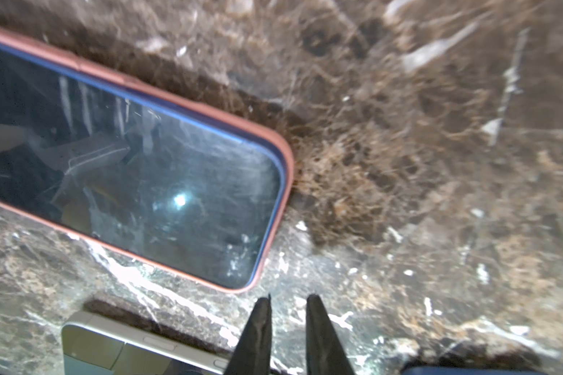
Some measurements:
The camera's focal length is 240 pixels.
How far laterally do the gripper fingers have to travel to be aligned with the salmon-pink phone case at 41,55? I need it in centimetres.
Left: 8.0 cm
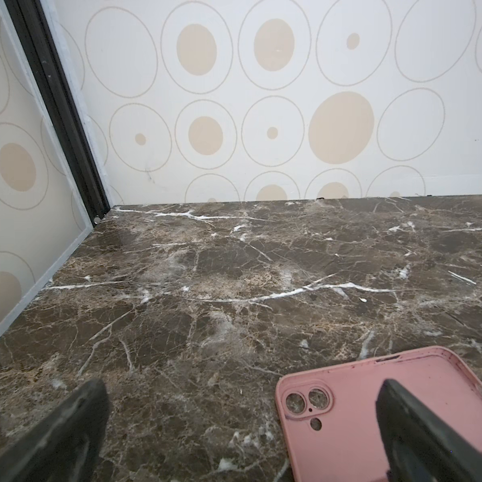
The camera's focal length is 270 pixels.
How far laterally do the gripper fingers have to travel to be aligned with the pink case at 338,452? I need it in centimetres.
Right: 6.3 cm
